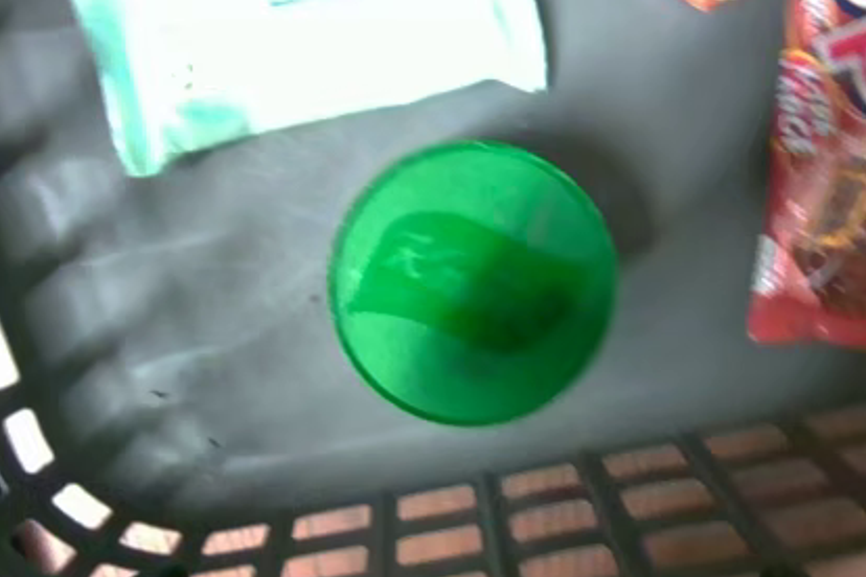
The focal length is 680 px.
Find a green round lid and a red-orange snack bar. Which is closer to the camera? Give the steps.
Green round lid: pixel (475, 260), depth ≈ 15.3 cm
Red-orange snack bar: pixel (852, 57), depth ≈ 21.1 cm
Comparison: 15.3 < 21.1
Closer to the camera: green round lid
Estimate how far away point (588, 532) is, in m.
0.207
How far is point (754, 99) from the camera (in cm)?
22.4
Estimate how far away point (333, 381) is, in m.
0.244
